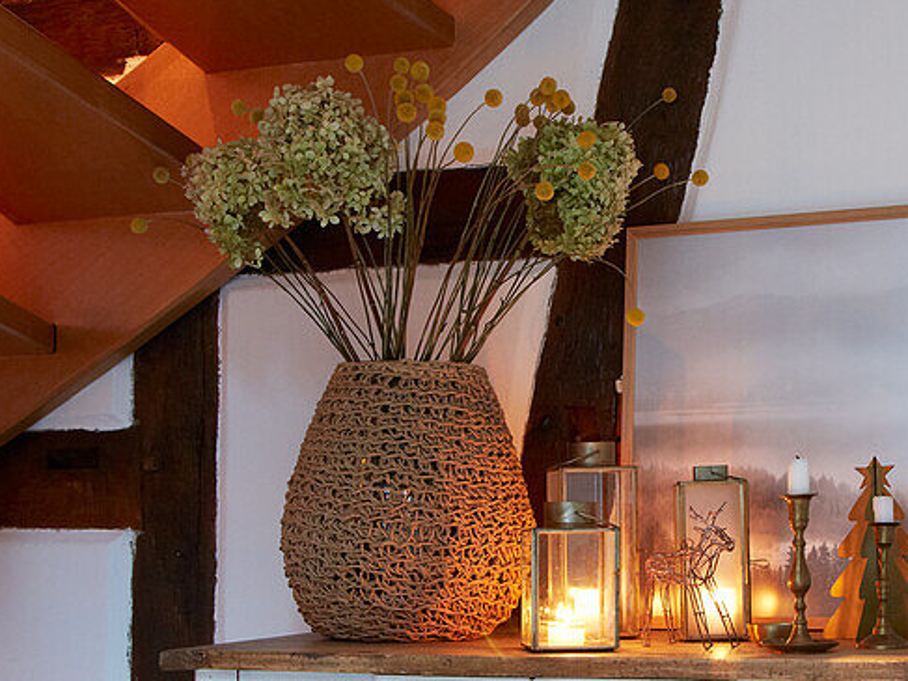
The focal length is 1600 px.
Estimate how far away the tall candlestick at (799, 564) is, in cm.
196.5
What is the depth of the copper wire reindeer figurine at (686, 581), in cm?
209.8
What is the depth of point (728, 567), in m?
2.09
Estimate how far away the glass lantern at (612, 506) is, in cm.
214.5
